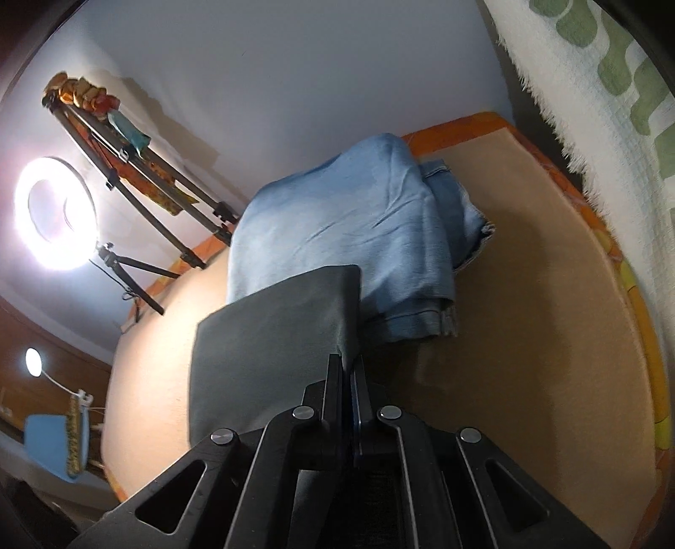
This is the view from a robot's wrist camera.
Query: checking depth order, the slanted rack located at 157,180 or the pants located at 270,338 nearer the camera? Tell me briefly.
Result: Pretty sure it's the pants.
Query: The blue jeans located at 346,228 — depth? Tell me briefly.
Result: About 0.198m.
Query: Estimate how far from the lens the spot at 231,145 is. Tell me briefly.
Result: It's about 0.335m away.
Query: distance from camera to the spot at 470,307? Tell me briefly.
Result: It's 0.166m away.
Query: Let me know whether the spot at 422,375 is farther from the camera than 0.3m. Answer yes or no.
Result: no
Query: Distance of the spot at 461,274 from the lens? Tell me briefly.
Result: About 0.181m from the camera.
